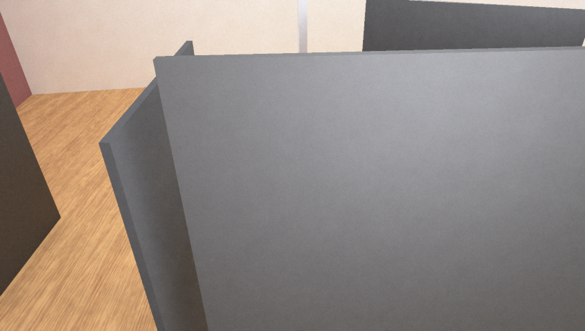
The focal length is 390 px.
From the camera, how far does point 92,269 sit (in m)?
1.999

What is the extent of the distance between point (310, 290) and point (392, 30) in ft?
2.601

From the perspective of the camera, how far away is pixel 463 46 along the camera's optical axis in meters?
1.099

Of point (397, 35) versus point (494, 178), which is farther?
point (397, 35)

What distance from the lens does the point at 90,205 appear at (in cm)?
246.3

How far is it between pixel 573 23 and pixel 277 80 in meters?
0.820

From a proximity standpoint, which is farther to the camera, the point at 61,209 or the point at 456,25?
the point at 61,209

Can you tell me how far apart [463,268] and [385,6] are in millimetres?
763

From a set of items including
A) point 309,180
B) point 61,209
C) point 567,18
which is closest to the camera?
point 309,180

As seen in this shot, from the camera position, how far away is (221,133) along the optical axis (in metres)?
0.671

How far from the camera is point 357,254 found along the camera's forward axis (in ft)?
2.708

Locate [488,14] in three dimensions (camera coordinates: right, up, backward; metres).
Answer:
(0.521, 0.401, -1.035)

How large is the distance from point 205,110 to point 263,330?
58.7 centimetres

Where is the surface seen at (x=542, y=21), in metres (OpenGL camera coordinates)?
(0.634, 0.367, -0.986)

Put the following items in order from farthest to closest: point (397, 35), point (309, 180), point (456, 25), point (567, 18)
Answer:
1. point (397, 35)
2. point (456, 25)
3. point (567, 18)
4. point (309, 180)

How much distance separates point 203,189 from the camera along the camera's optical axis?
73.0 cm

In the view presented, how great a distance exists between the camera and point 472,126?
26.53 inches

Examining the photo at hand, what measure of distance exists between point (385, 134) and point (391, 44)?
61.9 centimetres

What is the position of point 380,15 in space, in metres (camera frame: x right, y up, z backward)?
(0.264, 0.450, -1.167)

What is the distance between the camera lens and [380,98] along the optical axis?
2.110 feet

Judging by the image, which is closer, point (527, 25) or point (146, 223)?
point (146, 223)

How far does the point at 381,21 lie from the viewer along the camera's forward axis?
117.3 cm

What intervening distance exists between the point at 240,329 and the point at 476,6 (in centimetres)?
103.7
